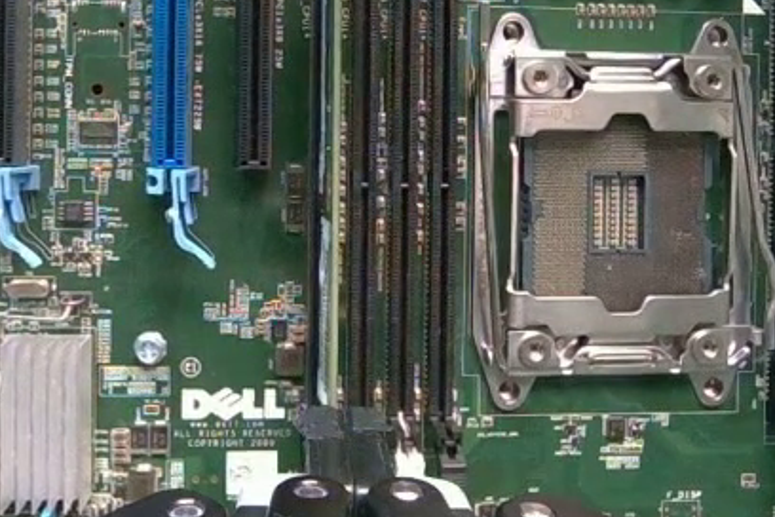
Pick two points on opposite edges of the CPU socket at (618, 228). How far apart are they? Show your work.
Actual span ≈ 8.4 cm
Edge pixels: (615, 54), (621, 373)
Span in the image = √((621 - 615)² + (373 - 54)²) = 319 px
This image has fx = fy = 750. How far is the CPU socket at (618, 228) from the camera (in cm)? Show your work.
Depth = focal length × actual span / span in the image = 750 × 8.4 / 319 = 19.7 cm
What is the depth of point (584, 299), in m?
0.196
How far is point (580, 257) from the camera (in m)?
0.198
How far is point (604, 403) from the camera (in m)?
0.201
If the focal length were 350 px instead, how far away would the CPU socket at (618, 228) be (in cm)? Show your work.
Depth = focal length × actual span / span in the image = 350 × 8.4 / 319 = 9.2 cm
